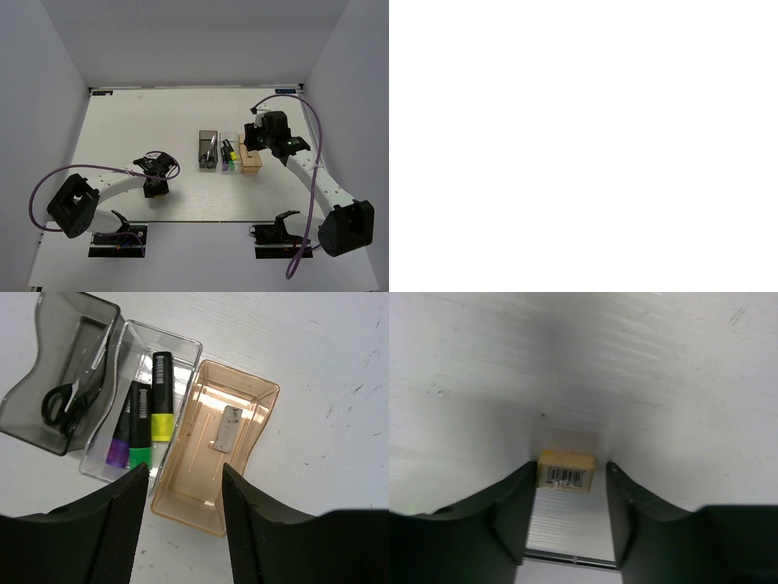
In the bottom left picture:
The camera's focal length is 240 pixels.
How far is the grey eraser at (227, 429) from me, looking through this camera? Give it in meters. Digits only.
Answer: 0.284
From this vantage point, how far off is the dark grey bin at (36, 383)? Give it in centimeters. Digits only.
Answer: 28.5
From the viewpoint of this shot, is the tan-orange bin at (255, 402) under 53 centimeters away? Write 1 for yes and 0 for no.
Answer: 1
